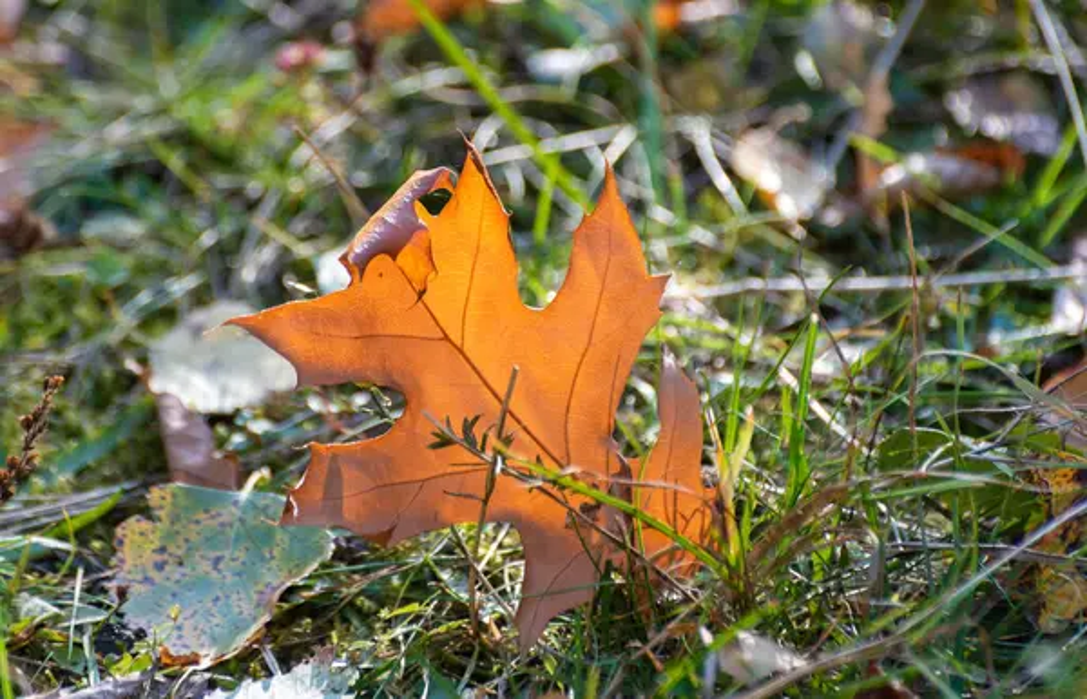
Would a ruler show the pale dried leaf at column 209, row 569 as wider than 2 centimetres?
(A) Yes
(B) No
A
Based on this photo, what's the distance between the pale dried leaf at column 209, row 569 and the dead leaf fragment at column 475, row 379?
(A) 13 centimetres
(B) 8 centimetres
B
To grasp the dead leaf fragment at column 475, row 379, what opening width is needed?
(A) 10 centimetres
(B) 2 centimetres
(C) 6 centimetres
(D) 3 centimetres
A
